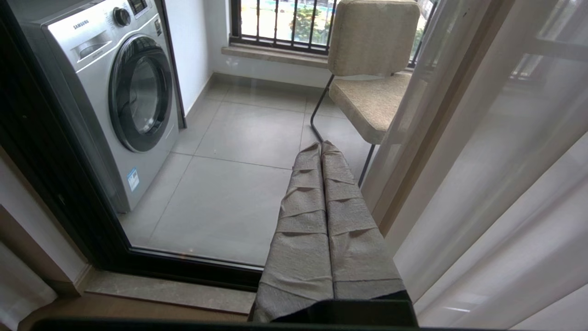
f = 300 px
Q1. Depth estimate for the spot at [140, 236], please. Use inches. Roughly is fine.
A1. Around 49 inches.

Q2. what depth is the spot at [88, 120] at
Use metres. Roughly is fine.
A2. About 0.92 metres from the camera.

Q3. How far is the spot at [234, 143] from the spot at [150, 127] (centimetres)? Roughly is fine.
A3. Roughly 49 centimetres in a straight line.

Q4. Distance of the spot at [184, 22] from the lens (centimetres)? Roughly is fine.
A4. Roughly 152 centimetres.

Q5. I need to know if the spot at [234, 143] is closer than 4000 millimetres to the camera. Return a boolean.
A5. true

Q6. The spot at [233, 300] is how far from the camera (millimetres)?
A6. About 1067 millimetres from the camera.

